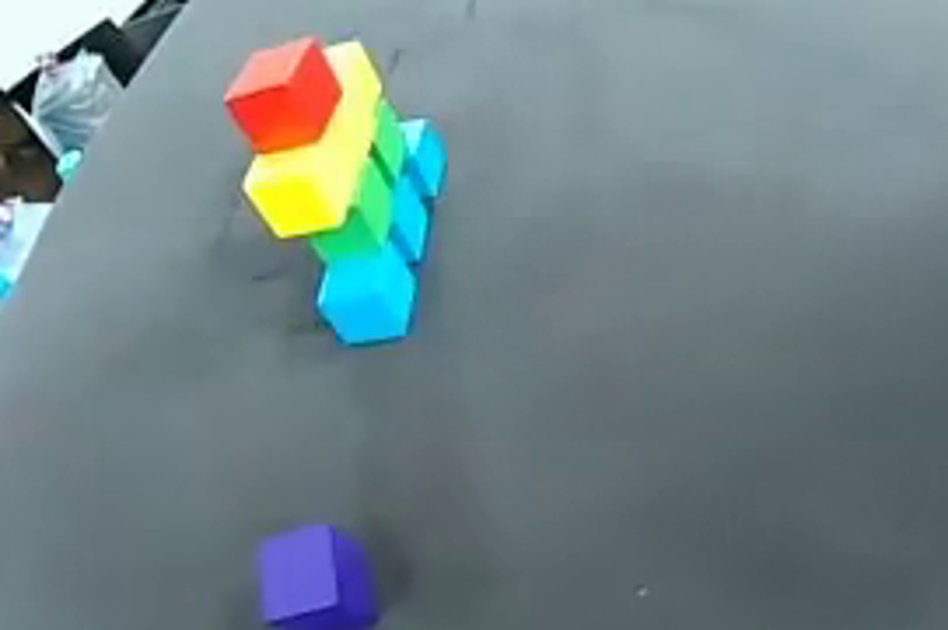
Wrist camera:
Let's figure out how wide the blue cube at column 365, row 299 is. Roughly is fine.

4 centimetres

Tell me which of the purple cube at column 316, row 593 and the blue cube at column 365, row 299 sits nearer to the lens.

the purple cube

